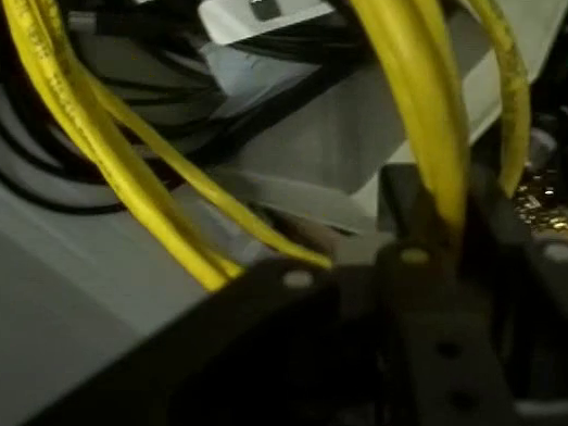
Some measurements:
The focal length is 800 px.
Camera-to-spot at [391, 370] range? 9.5cm
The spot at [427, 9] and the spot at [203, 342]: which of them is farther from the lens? the spot at [427, 9]
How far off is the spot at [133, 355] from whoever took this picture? 10.3cm
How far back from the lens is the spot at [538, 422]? 9.2cm
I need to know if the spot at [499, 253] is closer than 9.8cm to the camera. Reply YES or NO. NO
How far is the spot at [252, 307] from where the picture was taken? 11.3cm
